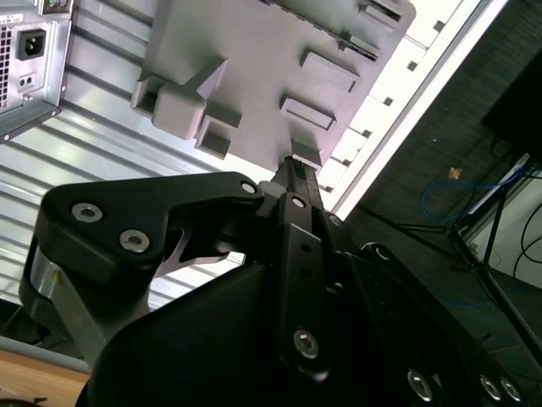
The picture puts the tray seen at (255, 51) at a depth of 32.1 cm.
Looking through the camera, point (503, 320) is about 171.7 cm away.
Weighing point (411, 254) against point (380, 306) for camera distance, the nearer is point (380, 306).
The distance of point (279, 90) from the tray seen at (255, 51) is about 4.3 cm.
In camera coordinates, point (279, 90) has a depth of 33.9 cm.
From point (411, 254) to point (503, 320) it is 71.1 cm.
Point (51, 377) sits 84.3 cm from the camera.
